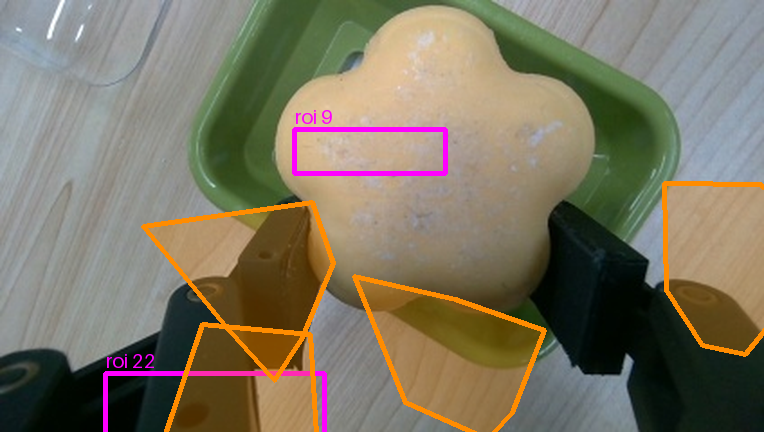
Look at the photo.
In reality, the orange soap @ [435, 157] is 5.4 cm wide.
